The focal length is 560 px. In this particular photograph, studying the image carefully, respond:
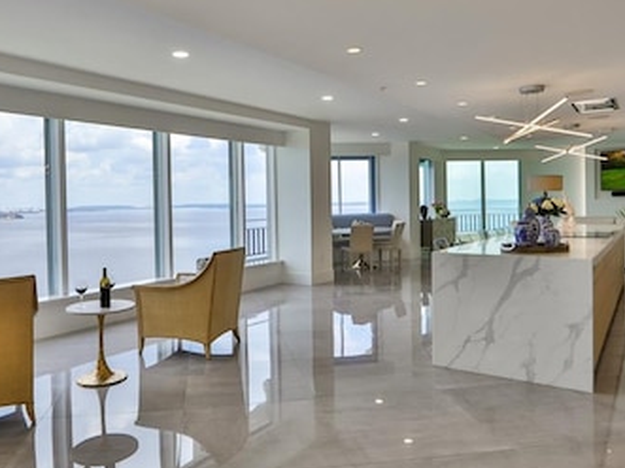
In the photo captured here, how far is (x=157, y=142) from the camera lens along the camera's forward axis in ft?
23.8

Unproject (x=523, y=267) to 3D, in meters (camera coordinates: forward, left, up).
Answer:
(4.50, -1.61, -0.24)

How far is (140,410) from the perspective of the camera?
3810 mm

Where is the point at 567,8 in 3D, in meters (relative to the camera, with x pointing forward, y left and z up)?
(3.27, -1.47, 1.32)

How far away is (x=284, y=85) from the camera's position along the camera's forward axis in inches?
242

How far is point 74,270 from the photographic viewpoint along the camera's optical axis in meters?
6.13

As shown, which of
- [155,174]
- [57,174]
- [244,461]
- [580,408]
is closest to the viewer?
[244,461]

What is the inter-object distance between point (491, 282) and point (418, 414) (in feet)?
4.45

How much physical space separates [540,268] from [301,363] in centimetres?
207

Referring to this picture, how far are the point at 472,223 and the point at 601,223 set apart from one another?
6168 millimetres

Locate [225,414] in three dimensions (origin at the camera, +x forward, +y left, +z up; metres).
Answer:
(3.76, 0.59, -1.18)

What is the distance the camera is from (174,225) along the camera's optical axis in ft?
24.6

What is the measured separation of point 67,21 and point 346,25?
195 cm

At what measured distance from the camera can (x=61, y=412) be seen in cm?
374

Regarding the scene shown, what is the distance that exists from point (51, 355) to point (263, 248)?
4593 mm

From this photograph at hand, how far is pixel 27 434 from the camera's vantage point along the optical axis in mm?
3370

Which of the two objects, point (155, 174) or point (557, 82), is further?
point (155, 174)

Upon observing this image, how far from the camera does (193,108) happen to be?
662 centimetres

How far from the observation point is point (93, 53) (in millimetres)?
4519

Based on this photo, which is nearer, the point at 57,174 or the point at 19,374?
the point at 19,374

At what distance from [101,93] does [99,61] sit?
76 centimetres

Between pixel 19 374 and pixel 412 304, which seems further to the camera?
pixel 412 304

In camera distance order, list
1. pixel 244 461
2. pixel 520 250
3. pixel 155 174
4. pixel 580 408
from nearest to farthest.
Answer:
pixel 244 461, pixel 580 408, pixel 520 250, pixel 155 174
